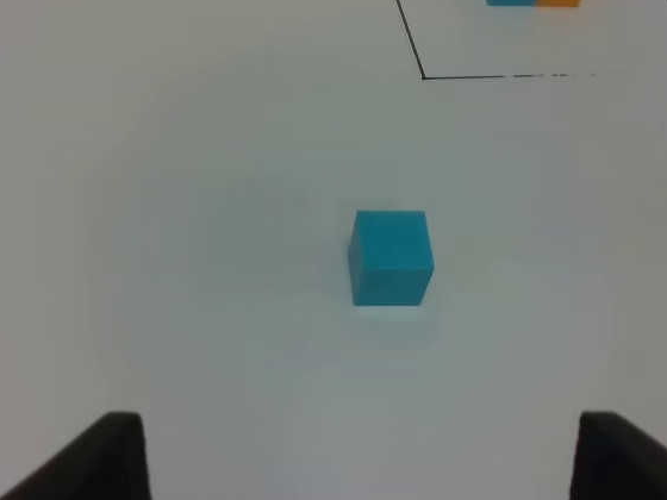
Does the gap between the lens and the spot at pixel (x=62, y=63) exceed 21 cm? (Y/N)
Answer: Y
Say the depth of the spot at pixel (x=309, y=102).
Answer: about 49 cm
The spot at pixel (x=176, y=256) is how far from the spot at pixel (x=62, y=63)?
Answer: about 18 cm
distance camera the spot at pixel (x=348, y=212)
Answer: about 44 cm
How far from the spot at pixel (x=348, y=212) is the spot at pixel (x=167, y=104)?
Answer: about 14 cm
